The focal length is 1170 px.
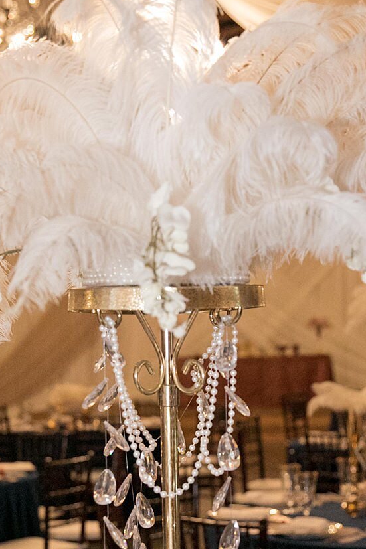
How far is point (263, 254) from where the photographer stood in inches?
63.9

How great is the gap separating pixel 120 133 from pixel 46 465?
14.2 feet

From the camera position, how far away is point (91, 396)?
5.66 feet

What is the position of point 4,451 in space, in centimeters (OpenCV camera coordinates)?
(-122, 121, 797)

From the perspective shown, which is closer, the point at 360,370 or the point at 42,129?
the point at 42,129

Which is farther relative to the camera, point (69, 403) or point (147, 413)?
point (147, 413)

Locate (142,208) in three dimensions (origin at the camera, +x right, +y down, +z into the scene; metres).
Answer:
(-0.05, -0.09, 1.58)

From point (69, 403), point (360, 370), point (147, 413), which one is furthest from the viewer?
point (360, 370)

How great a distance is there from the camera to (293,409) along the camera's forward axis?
9329 millimetres

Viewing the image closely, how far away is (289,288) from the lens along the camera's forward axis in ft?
52.7

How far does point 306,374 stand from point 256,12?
29.0 ft

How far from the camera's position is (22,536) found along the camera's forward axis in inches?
263

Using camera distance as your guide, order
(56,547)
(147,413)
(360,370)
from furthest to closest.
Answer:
(360,370)
(147,413)
(56,547)

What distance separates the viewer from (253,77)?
67.6 inches

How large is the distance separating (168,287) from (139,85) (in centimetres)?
31

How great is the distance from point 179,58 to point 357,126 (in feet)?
0.90

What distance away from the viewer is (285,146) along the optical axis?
58.3 inches

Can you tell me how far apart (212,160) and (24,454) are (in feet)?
24.1

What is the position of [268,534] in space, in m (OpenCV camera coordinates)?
(0.30, 0.93, 4.15)

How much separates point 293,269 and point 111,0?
13.1 meters

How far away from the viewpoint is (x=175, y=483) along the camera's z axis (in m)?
1.70

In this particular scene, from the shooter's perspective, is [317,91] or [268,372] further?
[268,372]

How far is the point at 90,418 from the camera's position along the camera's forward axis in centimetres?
1026
